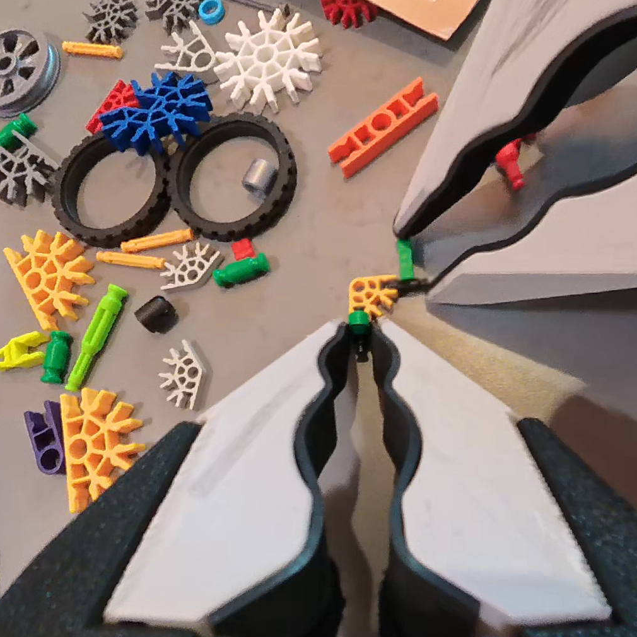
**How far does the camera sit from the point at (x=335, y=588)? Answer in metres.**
Close to 0.132 m.

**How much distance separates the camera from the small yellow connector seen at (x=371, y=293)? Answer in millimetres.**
154 mm from the camera.

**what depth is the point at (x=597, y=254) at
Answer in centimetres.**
It's about 10.2 cm away.

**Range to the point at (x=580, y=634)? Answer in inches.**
Depth: 2.1 in.

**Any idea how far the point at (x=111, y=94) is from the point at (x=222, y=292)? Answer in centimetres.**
Approximately 9.3 cm.

